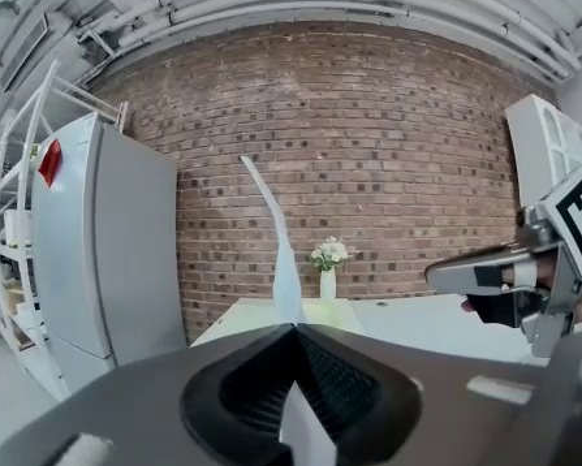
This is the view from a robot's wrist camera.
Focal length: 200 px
i need the depth for point x=382, y=300
Use centimeters. Digits only. 95
In this picture, how far from the camera is point x=343, y=94 (centimeters)? Digits only. 94
What distance separates point x=296, y=165 from the camera (centimeters)? Digits only. 98
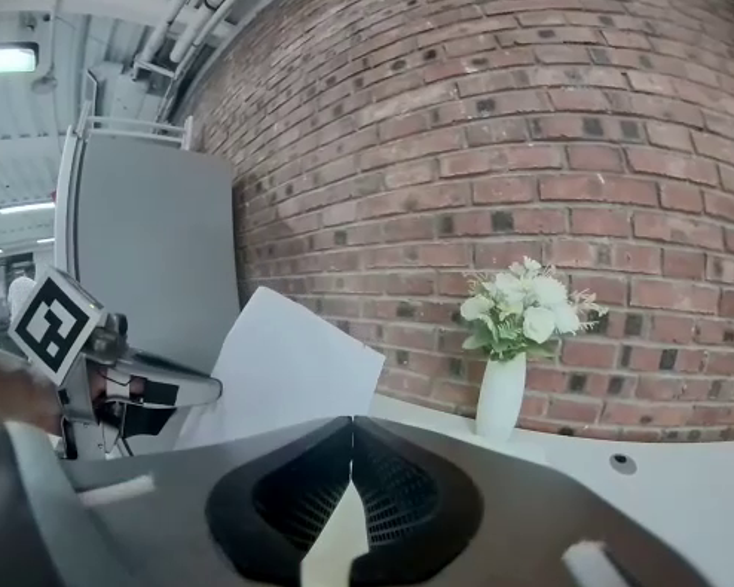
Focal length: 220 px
i need the depth for point x=204, y=333
Use centimeters. Digits only. 62
In this picture, how far from the camera is point x=488, y=159 (centimeters)? Digits only. 37
What distance separates point x=526, y=311 from the camera (centimeters)? Digits only. 24
